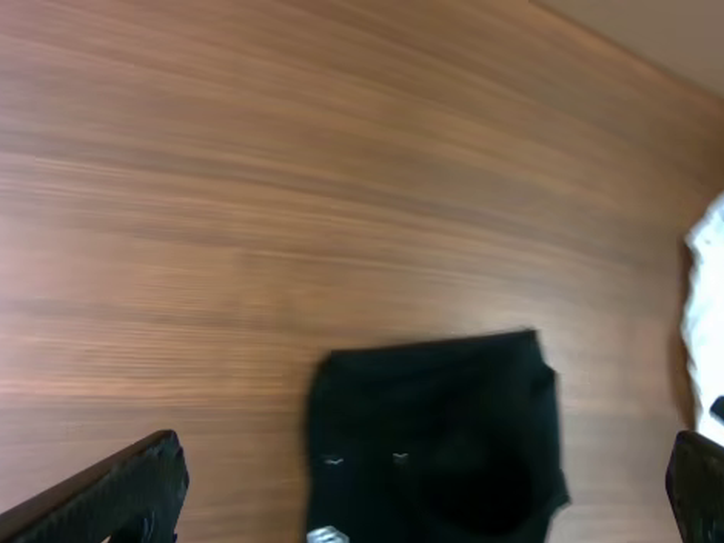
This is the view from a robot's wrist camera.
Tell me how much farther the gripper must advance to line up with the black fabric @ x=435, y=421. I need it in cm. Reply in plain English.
Counting only the direction the gripper points, the black fabric @ x=435, y=421 is ahead of the jaw tips by 22.8 centimeters.
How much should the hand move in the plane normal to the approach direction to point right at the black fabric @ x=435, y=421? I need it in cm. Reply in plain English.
In the gripper's frame, pointing the fingers straight at the black fabric @ x=435, y=421 calls for a shift of 0.4 centimeters to the right and 19.8 centimeters down.
